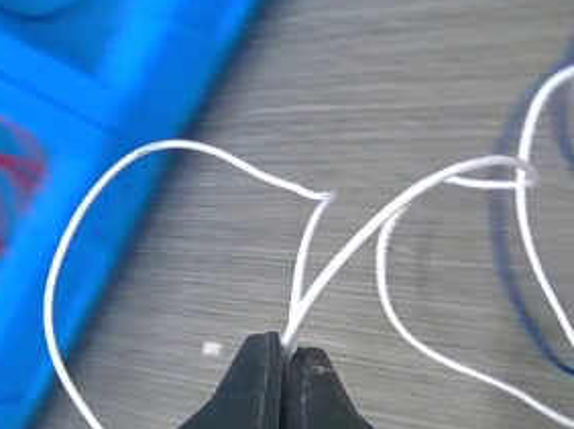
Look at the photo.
**Question:** Find the distance between the spot at pixel (316, 66) and the camera. I need it in centimeters. Reply in plain English.
**Answer:** The depth is 29.5 cm.

**Question:** Depth order question: does the spot at pixel (568, 147) come after the spot at pixel (361, 53) going away from the camera?
**Answer:** No

**Question:** Tell me the distance between the spot at pixel (86, 413) and the spot at pixel (80, 287). I need it in centimeters. Reply in plain English.
**Answer:** Best guess: 5.7 cm.

**Question:** Tell me the distance from the viewpoint to the spot at pixel (80, 287). I need it in centimeters. Reply in plain English.
**Answer:** Roughly 29.1 cm.

**Question:** Camera-to-spot at pixel (332, 299) range? I need it in centimeters. Reply in plain English.
**Answer:** It's about 26.9 cm away.

